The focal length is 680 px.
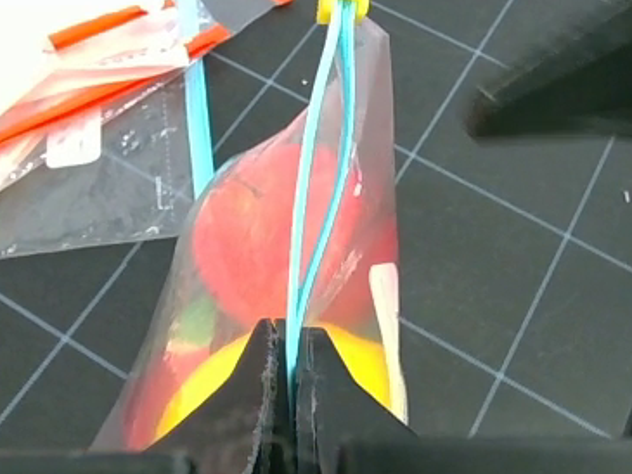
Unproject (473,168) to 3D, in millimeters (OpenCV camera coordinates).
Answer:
(101, -43, 438)

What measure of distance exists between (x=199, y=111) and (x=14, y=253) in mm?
144

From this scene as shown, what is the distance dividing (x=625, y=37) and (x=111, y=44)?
382 mm

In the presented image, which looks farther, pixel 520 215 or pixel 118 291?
pixel 520 215

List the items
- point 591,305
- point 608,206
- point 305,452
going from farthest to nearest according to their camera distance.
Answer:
point 608,206
point 591,305
point 305,452

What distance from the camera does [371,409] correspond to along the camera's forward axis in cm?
9.4

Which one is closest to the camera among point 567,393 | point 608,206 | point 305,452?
point 305,452

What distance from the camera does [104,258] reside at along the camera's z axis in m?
0.39

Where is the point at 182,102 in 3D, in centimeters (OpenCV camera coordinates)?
(-8.6, -8.7, 44.3)

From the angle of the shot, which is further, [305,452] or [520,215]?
[520,215]

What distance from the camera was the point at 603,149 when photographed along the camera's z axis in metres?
0.45

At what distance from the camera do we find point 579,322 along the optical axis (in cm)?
39.3

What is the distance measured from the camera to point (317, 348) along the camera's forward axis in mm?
124

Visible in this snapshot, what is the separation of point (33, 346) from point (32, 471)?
36.2 cm

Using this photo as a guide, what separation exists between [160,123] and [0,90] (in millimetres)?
94

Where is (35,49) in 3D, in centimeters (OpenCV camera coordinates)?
(-17.3, -11.5, 41.8)

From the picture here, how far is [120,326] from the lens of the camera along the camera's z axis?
1.223ft

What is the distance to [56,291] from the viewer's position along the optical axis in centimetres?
38.0

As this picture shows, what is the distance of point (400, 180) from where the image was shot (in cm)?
43.0

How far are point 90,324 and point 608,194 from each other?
32.6cm

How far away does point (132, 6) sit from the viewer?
0.44 metres

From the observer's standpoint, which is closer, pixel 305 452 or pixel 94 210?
pixel 305 452

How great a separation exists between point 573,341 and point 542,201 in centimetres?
9.3
